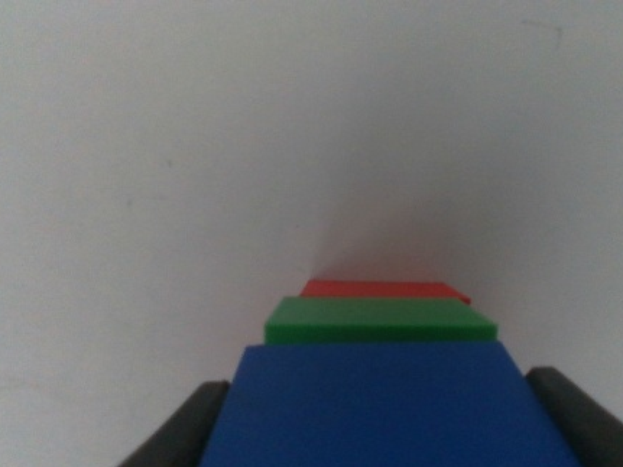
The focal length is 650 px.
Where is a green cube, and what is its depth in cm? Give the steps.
Pixel: (310, 320)
Opposite edges: (268, 320), (489, 320)
Apparent span = 489 - 268 = 221 px
Real span: about 7.1 cm
Depth = focal length * real span / apparent span = 650 * 7.1 / 221 = 20.9 cm
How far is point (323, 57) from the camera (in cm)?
23.1
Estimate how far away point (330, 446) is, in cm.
10.7
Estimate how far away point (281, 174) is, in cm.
23.3
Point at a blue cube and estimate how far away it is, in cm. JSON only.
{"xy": [373, 431], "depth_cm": 11.3}
